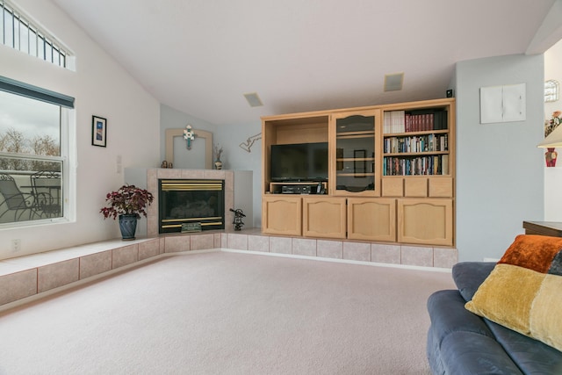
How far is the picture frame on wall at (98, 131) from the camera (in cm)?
346.1
